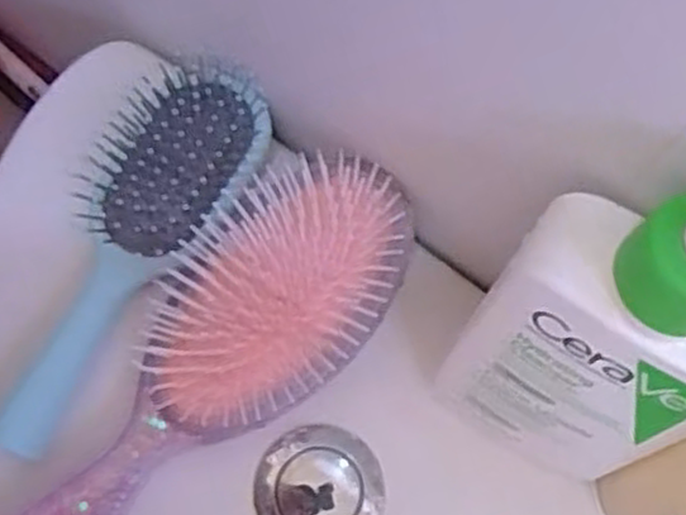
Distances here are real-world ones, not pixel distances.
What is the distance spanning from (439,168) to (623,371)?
1.297ft

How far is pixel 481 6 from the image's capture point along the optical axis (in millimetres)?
531

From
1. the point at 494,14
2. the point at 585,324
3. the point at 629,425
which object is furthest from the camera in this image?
the point at 494,14

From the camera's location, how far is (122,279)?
0.335 meters

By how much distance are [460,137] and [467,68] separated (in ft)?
0.172

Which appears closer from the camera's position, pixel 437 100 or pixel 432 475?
pixel 432 475

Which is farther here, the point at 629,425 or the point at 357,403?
the point at 357,403

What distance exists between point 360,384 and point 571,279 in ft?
0.438

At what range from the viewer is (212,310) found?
1.057 ft

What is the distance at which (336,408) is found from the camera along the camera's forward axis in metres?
0.337

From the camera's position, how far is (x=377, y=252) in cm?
31.9

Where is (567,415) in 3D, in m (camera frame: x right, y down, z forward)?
(0.071, 0.050, 0.275)

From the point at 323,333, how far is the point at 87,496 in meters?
0.103

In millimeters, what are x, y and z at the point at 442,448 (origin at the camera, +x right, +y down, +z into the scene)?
(38, 73, 334)

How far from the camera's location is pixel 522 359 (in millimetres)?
264

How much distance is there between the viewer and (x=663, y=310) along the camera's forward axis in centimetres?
20.7

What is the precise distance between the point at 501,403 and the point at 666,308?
0.332 ft

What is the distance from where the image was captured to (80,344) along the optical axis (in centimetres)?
33.0

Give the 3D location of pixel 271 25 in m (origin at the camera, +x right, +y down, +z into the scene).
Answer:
(-0.044, -0.143, 0.544)

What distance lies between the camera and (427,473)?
0.333m

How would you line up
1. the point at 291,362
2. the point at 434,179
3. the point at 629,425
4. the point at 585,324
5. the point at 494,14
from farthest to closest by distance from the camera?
the point at 434,179, the point at 494,14, the point at 291,362, the point at 629,425, the point at 585,324

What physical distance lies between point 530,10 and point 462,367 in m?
0.311

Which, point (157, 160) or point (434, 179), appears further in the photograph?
point (434, 179)
